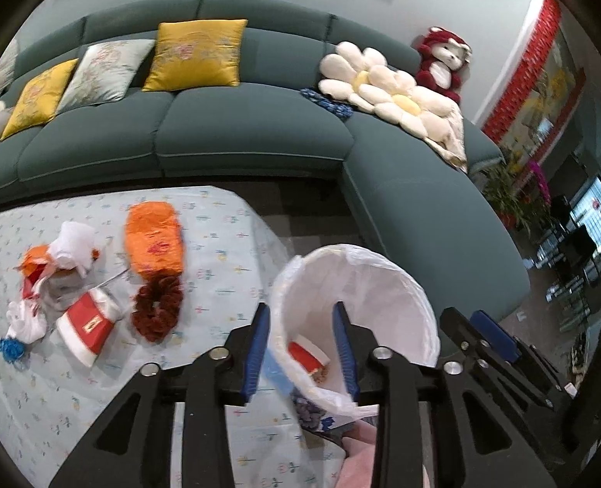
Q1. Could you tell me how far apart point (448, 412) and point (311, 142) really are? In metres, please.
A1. 0.842 m

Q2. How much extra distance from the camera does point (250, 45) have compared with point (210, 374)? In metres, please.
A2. 0.785 m

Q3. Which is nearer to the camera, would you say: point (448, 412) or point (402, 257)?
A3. point (448, 412)

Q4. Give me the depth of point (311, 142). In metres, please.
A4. 0.783 m

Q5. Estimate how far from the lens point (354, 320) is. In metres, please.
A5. 0.458 m

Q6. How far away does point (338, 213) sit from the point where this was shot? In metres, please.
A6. 1.131 m

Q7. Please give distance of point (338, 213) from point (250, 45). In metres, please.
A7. 0.982 m

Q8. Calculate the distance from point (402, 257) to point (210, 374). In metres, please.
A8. 0.600 m

